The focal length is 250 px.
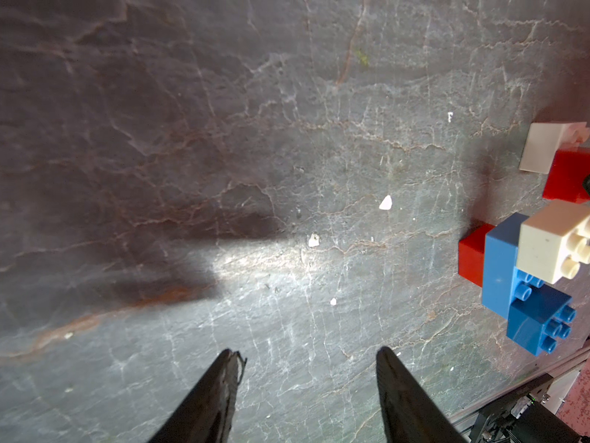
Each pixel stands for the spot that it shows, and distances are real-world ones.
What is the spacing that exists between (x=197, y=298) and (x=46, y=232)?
2.23 inches

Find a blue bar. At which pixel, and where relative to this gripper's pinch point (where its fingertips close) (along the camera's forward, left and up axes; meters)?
[501, 268], offset (0.063, -0.132, 0.021)

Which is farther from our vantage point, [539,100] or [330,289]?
[539,100]

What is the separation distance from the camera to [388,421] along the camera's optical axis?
81 millimetres

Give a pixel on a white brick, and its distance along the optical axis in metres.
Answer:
(545, 246), 0.129 metres

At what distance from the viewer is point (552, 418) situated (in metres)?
0.328

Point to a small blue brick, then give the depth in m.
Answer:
(538, 325), 0.152 m

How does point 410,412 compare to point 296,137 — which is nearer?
point 410,412

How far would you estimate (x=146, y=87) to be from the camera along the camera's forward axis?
0.084 metres

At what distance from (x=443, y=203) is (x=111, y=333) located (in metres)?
0.191

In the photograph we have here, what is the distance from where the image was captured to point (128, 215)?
94 mm

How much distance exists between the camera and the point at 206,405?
7.0 cm

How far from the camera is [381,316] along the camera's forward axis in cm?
17.5

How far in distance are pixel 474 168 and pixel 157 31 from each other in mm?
186

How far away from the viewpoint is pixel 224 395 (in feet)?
0.274

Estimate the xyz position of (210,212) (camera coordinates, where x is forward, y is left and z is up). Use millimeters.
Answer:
(105, 35, 4)

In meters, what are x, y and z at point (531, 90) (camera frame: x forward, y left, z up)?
(0.161, -0.161, 0.083)

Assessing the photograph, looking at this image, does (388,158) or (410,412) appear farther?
(388,158)

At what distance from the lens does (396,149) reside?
5.21 inches

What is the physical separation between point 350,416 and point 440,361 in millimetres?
103
